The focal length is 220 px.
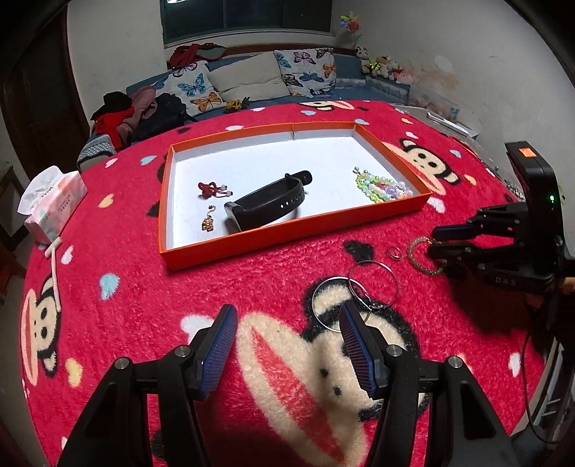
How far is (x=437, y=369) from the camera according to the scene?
0.06 metres

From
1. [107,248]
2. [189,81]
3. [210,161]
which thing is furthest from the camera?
[189,81]

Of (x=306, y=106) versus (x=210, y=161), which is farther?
(x=306, y=106)

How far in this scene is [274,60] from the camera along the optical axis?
1304 millimetres

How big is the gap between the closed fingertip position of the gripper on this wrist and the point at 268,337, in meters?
0.04

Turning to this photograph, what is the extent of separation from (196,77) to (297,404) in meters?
1.83

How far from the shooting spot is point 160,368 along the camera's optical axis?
0.07m

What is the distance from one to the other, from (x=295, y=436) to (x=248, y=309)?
4.16 inches

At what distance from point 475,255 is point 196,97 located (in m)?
1.72

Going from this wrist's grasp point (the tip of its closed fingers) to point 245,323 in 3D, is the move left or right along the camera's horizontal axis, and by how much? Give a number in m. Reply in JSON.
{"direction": "left", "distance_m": 0.032}

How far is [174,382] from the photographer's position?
2.37 inches

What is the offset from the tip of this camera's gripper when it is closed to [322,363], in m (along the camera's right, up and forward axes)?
(0.025, -0.047, 0.014)

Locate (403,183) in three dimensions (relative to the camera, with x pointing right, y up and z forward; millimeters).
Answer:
(158, 91, 262)

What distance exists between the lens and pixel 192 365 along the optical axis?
73 millimetres

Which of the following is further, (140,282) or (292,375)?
(140,282)

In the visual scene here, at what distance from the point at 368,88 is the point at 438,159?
2161 millimetres

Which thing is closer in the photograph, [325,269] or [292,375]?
[292,375]

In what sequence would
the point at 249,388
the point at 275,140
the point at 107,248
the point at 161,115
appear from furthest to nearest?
the point at 161,115
the point at 275,140
the point at 107,248
the point at 249,388

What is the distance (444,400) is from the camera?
0.05m

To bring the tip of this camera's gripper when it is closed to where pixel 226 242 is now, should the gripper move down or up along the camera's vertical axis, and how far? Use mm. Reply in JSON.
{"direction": "up", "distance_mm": 41}

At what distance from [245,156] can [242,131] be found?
0.139 feet

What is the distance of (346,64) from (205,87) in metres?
1.44

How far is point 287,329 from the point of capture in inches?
6.28

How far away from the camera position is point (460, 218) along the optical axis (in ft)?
0.80

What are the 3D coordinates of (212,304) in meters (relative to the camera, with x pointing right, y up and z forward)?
(-0.061, -0.044, 0.170)

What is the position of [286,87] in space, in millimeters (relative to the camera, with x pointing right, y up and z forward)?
(-11, 1341, 1465)

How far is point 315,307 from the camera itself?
0.559 ft
